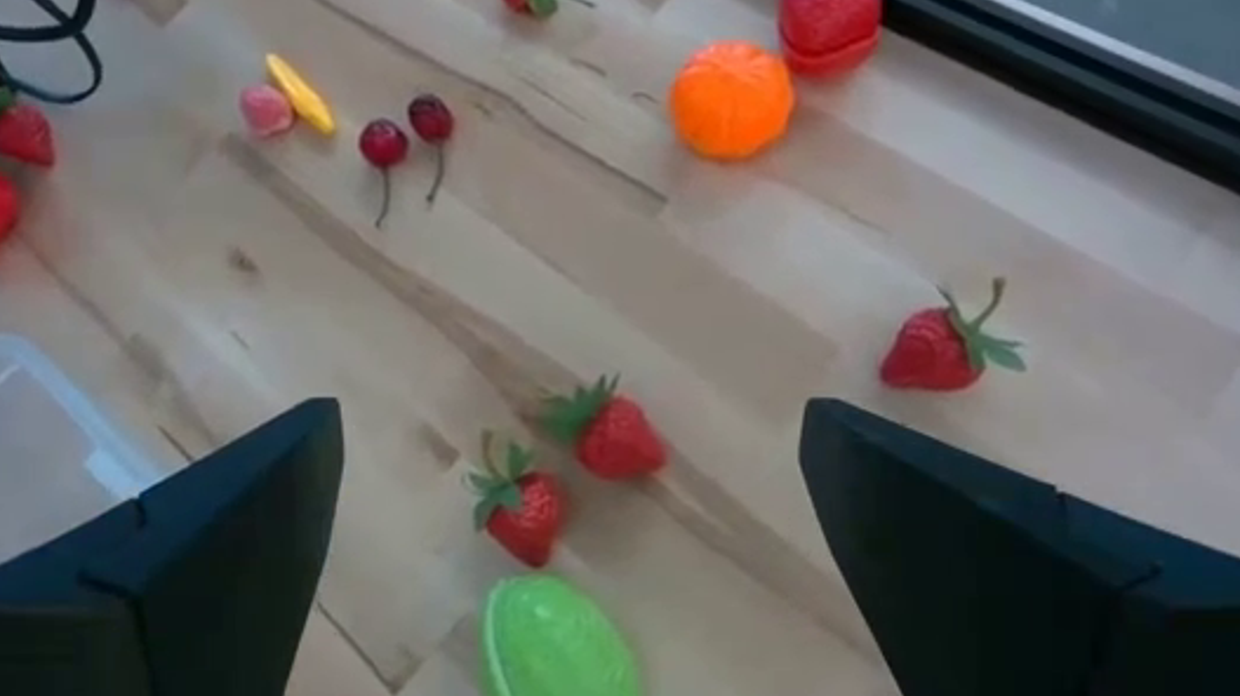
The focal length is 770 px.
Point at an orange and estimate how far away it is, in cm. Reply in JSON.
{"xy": [730, 90], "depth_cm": 32.0}
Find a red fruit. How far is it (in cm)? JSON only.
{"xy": [940, 353], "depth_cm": 27.6}
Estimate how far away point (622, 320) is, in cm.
33.2
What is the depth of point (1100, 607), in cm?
6.1
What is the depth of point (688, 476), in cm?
30.4
